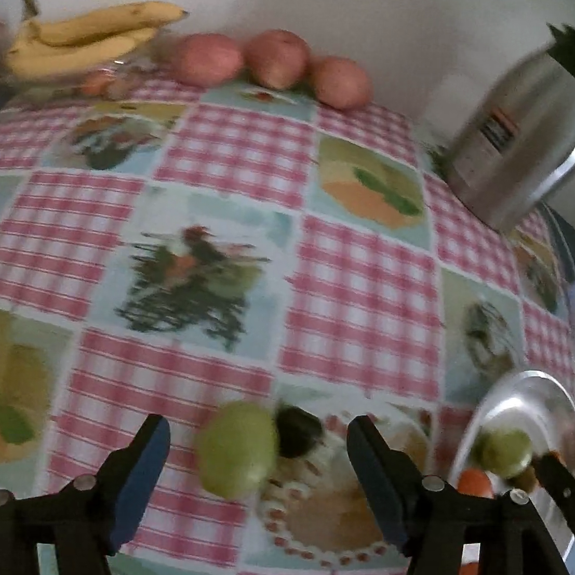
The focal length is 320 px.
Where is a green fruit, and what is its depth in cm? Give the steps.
Pixel: (237, 448)
Opposite edges: (196, 450), (277, 450)
Apparent size = 277 - 196 = 81 px
Actual size: about 4.0 cm
Depth = focal length * actual size / apparent size = 320 * 4.0 / 81 = 15.8 cm
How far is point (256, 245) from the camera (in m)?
0.22
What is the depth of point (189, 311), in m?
0.20
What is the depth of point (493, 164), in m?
0.22
